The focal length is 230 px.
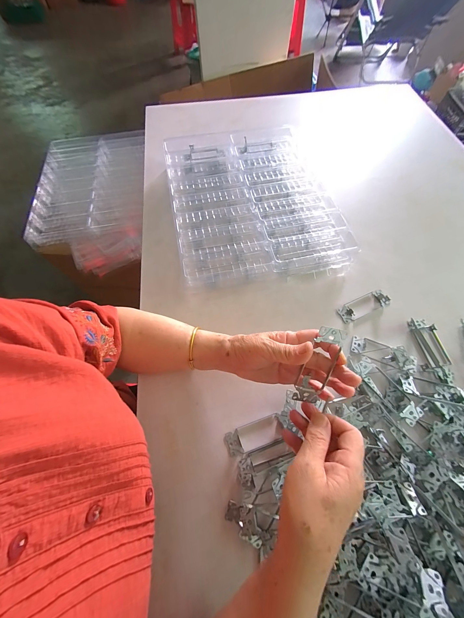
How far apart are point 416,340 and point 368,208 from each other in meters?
0.331

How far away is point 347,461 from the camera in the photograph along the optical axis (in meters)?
0.223

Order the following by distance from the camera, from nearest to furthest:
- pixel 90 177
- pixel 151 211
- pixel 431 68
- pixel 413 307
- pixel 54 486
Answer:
pixel 54 486
pixel 413 307
pixel 151 211
pixel 90 177
pixel 431 68

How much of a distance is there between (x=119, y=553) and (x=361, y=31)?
296.6 centimetres

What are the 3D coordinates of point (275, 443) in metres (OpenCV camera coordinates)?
(0.067, 0.206, 0.348)

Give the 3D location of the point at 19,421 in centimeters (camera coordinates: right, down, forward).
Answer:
(-16.6, 8.8, 17.7)

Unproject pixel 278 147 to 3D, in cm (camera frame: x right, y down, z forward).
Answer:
(12.0, -41.7, 58.9)

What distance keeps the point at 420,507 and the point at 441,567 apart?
8.0cm

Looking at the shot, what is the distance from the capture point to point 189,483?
0.333 m

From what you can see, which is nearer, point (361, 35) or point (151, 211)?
point (151, 211)

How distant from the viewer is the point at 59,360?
229mm

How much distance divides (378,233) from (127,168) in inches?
29.67

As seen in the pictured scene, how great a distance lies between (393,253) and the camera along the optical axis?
490 mm

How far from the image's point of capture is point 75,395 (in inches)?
9.39

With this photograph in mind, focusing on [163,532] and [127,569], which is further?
[163,532]

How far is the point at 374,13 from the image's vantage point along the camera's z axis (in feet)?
5.087

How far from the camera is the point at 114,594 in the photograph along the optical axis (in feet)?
0.612

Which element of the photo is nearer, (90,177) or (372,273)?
(372,273)

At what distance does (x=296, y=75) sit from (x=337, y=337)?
5.356 ft

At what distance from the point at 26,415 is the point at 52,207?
2.292ft

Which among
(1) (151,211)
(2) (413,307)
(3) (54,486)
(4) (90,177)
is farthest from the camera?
(4) (90,177)

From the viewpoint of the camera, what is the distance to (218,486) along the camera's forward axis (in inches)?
12.94

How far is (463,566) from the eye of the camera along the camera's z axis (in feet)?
0.907
